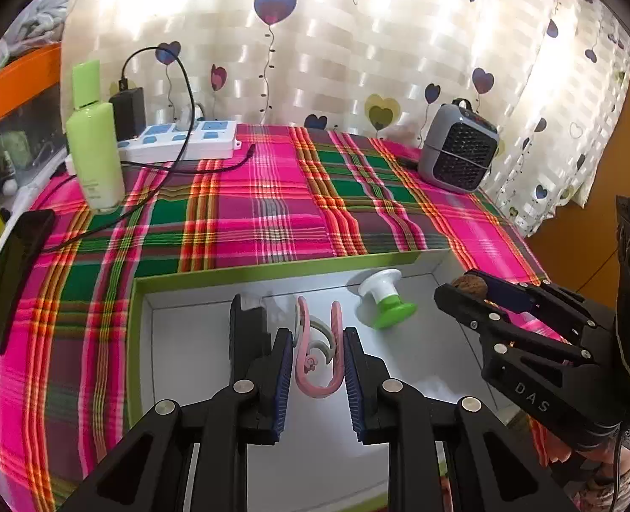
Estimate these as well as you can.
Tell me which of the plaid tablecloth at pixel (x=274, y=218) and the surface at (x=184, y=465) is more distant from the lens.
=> the plaid tablecloth at pixel (x=274, y=218)
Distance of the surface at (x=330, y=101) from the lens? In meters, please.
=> 0.403m
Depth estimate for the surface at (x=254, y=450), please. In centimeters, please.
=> 11.1cm
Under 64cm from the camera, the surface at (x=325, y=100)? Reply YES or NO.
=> YES
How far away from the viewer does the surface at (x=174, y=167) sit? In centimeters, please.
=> 26.0cm
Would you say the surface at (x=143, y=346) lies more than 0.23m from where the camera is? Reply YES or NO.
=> NO
